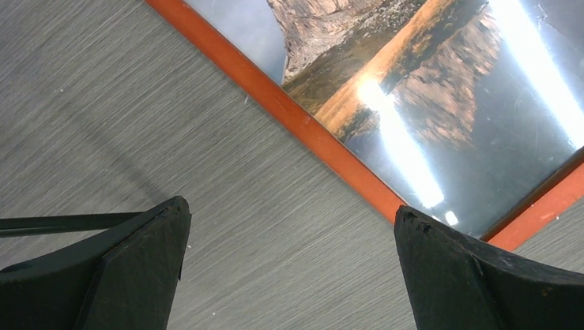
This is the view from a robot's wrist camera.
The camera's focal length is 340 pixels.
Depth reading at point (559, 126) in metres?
0.278
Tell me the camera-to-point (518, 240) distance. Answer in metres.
0.282
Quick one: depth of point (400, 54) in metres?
0.282
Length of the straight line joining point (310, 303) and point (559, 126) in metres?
0.269
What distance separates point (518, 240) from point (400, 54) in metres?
0.186
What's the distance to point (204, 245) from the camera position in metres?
0.328
